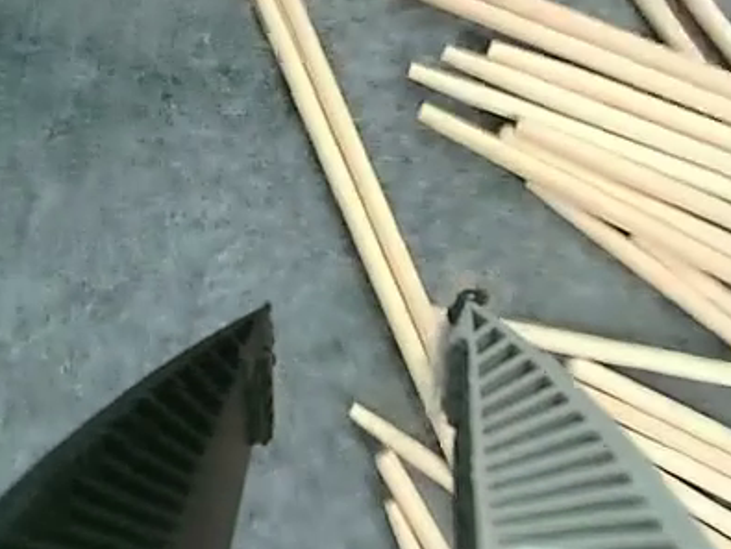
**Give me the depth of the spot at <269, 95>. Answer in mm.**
Around 212 mm.

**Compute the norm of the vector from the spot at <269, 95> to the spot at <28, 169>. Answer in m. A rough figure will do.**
It's about 0.07 m.

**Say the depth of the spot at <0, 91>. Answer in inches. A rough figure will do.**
I'd say 8 in.

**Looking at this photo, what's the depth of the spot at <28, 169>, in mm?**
Roughly 213 mm.

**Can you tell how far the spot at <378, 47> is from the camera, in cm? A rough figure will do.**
It's about 21 cm away.

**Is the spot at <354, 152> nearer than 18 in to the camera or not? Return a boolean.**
True

